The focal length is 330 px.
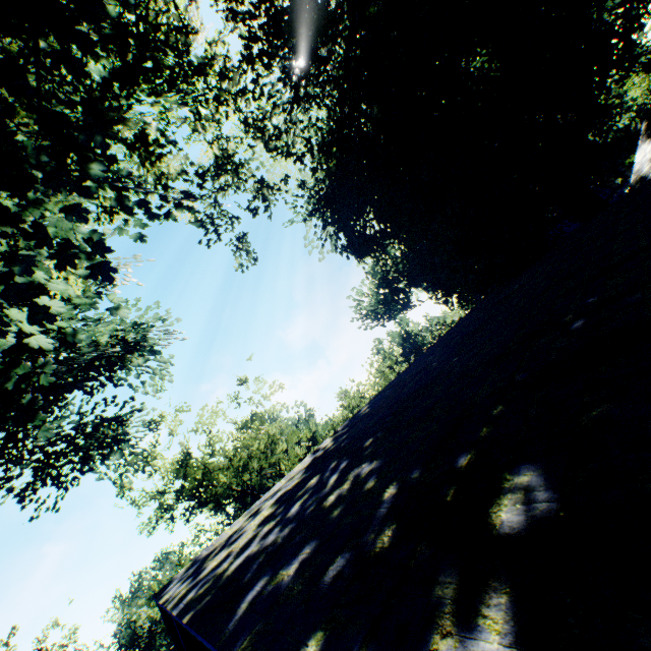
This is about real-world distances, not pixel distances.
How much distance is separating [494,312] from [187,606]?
25.7 ft

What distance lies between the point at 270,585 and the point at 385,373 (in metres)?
71.3

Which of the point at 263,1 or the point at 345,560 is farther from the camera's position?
the point at 263,1

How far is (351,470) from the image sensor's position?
3.77m

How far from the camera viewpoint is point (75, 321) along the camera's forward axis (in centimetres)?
1557

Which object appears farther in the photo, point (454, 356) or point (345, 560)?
point (454, 356)

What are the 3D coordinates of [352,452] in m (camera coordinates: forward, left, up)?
(4.52, -0.37, -1.76)

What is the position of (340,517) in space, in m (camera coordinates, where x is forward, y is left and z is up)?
(2.76, -0.13, -1.63)

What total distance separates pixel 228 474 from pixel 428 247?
72.5 feet

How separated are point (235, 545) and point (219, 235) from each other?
219 inches

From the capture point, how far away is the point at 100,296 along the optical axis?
20.4 ft

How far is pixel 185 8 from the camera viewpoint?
5.75 meters

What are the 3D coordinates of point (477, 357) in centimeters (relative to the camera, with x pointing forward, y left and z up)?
(482, -225, -47)

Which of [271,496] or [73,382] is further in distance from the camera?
[73,382]

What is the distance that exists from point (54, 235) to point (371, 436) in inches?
246

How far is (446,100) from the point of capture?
985cm

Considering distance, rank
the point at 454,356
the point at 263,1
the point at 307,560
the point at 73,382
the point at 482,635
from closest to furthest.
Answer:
the point at 482,635 < the point at 307,560 < the point at 263,1 < the point at 454,356 < the point at 73,382

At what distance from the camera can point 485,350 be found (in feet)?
16.1

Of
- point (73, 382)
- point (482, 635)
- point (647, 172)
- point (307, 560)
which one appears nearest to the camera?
point (482, 635)

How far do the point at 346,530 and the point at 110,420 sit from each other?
22.9m

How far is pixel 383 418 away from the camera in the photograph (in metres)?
5.17

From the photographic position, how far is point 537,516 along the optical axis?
1.41 meters

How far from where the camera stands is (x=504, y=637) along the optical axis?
1.05 metres
